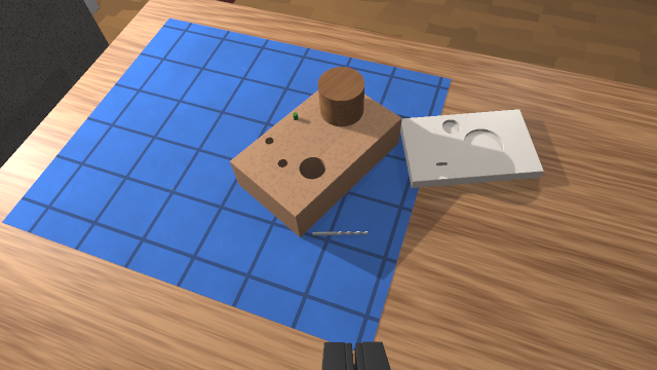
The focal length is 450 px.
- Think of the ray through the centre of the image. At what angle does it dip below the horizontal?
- 58 degrees
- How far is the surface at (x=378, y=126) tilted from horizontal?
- 0 degrees
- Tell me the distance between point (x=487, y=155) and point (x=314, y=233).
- 19.4 cm
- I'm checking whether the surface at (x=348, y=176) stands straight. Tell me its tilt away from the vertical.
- 1 degree
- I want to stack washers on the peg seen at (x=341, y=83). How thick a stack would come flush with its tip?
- 3.7 cm
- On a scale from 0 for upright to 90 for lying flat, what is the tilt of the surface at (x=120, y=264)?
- 86 degrees
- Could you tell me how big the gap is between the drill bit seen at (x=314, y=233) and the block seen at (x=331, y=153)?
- 0.6 cm
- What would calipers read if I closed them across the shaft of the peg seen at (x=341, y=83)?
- 4.4 cm
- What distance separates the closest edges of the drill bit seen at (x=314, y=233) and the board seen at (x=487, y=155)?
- 6.7 cm
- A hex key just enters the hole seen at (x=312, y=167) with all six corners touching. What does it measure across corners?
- 2.5 cm
